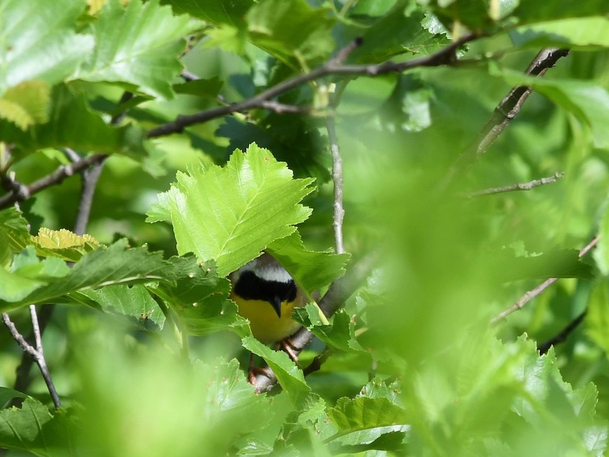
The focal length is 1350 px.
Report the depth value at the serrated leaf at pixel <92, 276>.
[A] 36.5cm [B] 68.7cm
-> B
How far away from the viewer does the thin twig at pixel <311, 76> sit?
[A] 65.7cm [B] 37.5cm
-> A
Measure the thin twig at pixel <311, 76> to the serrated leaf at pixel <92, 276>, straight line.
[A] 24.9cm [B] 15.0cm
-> B
